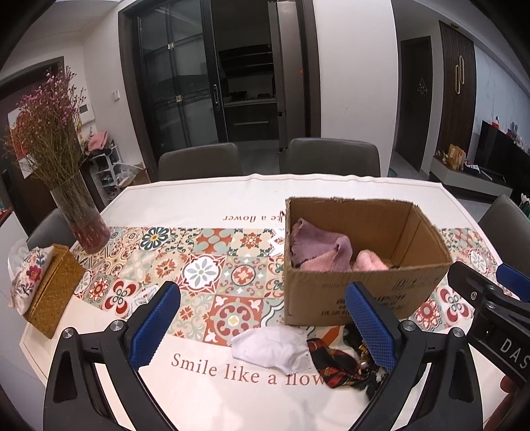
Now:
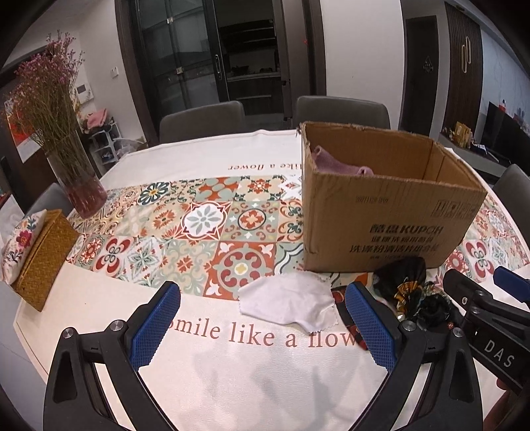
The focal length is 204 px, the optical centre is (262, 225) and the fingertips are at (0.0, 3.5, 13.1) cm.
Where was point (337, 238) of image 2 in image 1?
[309, 307]
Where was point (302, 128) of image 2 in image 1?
[287, 203]
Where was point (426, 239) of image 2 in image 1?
[389, 303]
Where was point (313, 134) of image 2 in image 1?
[296, 208]
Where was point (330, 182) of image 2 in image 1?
[301, 276]
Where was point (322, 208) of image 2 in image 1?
[295, 291]
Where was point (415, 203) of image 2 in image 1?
[375, 285]
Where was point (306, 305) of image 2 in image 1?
[285, 353]
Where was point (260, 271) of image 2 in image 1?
[249, 323]
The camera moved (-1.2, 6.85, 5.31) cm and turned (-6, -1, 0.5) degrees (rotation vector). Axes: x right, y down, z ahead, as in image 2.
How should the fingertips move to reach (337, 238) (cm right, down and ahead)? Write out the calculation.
Same point in image 1: (309, 307)
Lens distortion: too large to triangulate
Depth by eye ≈ 20.9 cm
Right of the camera ≈ 8.1 cm
Down from the camera ≈ 1.4 cm
From the fingertips = (right, down, depth) - fingertips = (8.1, 1.4, 20.9) - (0.0, 3.5, 13.1) = (8.1, -2.1, 7.8) cm
Between the fingers? no
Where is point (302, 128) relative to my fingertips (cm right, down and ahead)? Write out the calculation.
Same point in image 1: (287, 203)
Lens distortion: too large to triangulate
Depth by eye ≈ 24.7 cm
Right of the camera ≈ 5.3 cm
Down from the camera ≈ -12.9 cm
From the fingertips = (right, down, depth) - fingertips = (5.3, -12.9, 24.7) - (0.0, 3.5, 13.1) = (5.3, -16.4, 11.6) cm
Between the fingers? no
